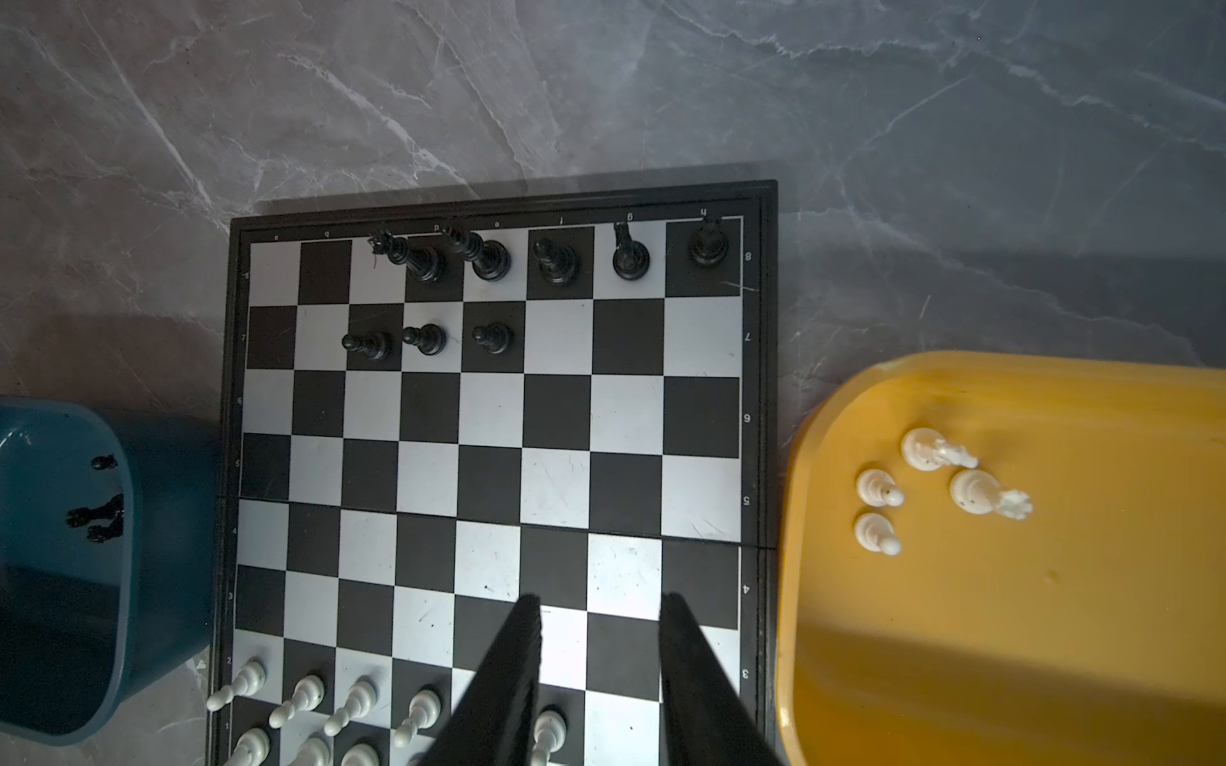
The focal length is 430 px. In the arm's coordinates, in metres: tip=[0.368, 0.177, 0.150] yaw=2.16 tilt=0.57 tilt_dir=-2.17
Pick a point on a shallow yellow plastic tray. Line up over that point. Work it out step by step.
Shallow yellow plastic tray: pixel (995, 630)
Going straight down, the gripper lands at: (648, 497)
Offset right in the picture: about 0.151 m
Offset up in the picture: about -0.051 m
Picture right, in the arm's axes = (cos(yaw), sin(yaw)) = (cos(2.16), sin(2.16)) = (-0.556, 0.831)
Picture up, in the arm's axes = (-sin(yaw), cos(yaw)) = (-0.831, -0.556)
Move = offset right * picture right + offset up * picture up = 0.151 * (-0.556, 0.831) + (-0.051) * (-0.831, -0.556) = (-0.042, 0.154) m
New position = tip + move = (0.368, 0.177) + (-0.042, 0.154) = (0.326, 0.331) m
Distance to move = sqrt((-0.042)^2 + 0.154^2) = 0.160 m
Lined up before the move (within 0.02 m)? 0.160 >= 0.02, so no
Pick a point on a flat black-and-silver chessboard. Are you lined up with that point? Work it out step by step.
Flat black-and-silver chessboard: pixel (505, 465)
Going straight down, the gripper lands at: (648, 497)
Offset right in the picture: about -0.073 m
Offset up in the picture: about 0.013 m
Picture right, in the arm's axes = (cos(yaw), sin(yaw)) = (cos(2.16), sin(2.16)) = (-0.556, 0.831)
Picture up, in the arm's axes = (-sin(yaw), cos(yaw)) = (-0.831, -0.556)
Move = offset right * picture right + offset up * picture up = -0.073 * (-0.556, 0.831) + 0.013 * (-0.831, -0.556) = (0.030, -0.068) m
New position = tip + move = (0.368, 0.177) + (0.030, -0.068) = (0.398, 0.109) m
Distance to move = sqrt(0.030^2 + (-0.068)^2) = 0.074 m
Lined up (within 0.02 m)? 0.074 >= 0.02, so no
